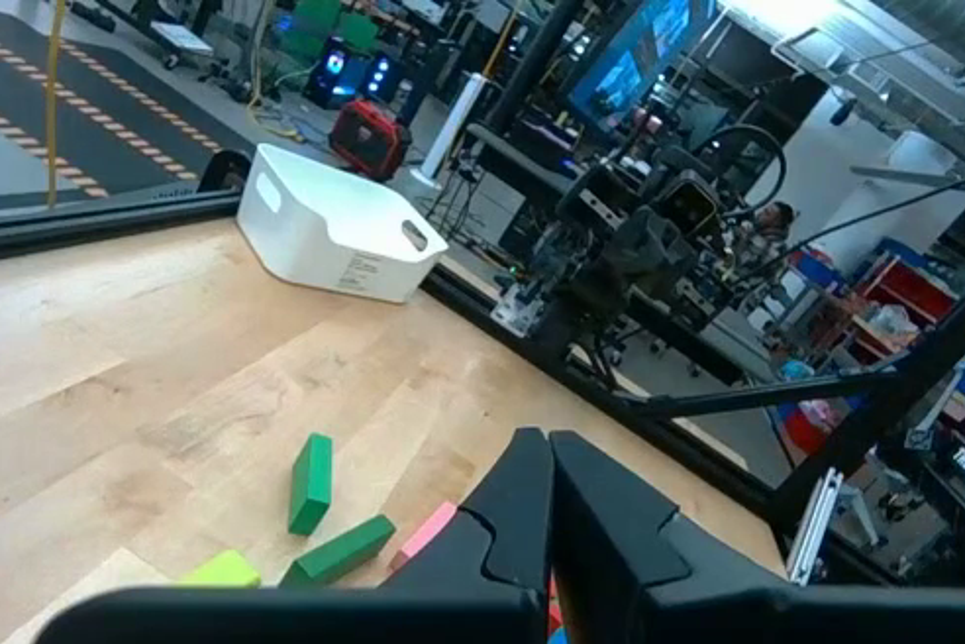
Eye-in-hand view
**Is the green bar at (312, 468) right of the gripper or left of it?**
Left.

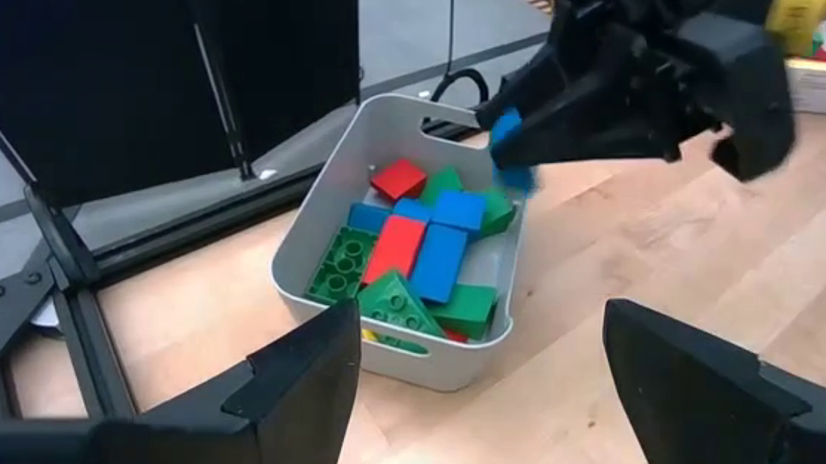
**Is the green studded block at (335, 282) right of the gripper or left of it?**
Left.

